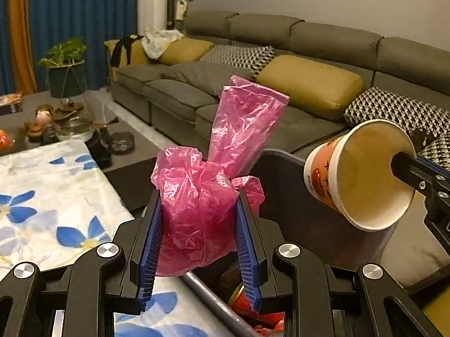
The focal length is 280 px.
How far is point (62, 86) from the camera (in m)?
1.16
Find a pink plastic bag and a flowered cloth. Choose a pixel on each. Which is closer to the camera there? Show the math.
Pink plastic bag: at (198, 190), depth ~ 11.4 cm
Flowered cloth: at (44, 205), depth ~ 36.3 cm
Compare the depths: 11.4 < 36.3
Answer: pink plastic bag
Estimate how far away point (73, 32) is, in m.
2.89
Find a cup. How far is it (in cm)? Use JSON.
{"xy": [349, 176], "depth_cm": 18.0}
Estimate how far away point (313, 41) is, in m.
1.71
